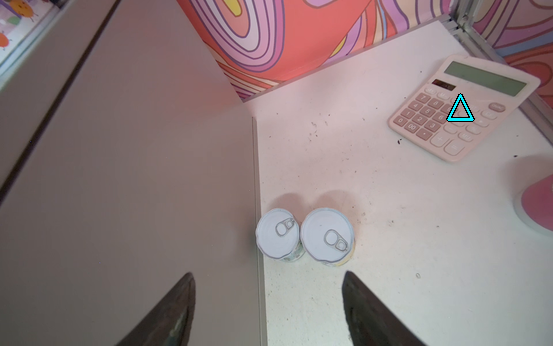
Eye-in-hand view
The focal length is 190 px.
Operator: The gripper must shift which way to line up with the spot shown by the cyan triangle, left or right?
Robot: right
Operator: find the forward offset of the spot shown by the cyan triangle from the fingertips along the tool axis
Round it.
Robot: 26 centimetres
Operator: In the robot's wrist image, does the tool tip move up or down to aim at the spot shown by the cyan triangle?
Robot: up
